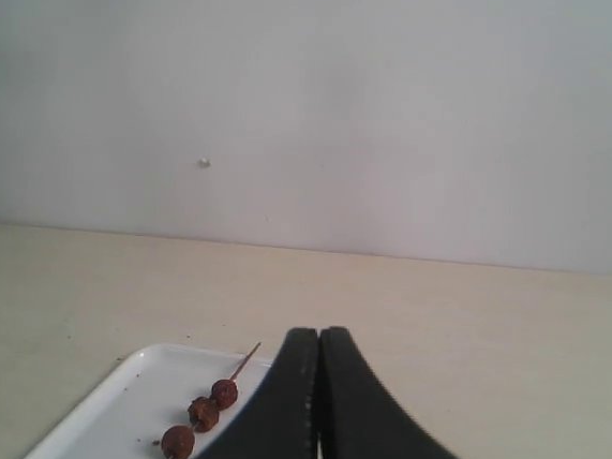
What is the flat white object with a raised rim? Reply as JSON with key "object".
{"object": "tray"}
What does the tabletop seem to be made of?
Light wood or wood-look laminate
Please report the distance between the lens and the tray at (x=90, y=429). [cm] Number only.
46.3
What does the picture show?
A dark gripper is in front of a white tray holding a stick with three round brown pieces, on a light tabletop against a plain pale wall.
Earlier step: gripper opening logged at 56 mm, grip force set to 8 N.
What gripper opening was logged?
The logged gripper opening was 56 mm.
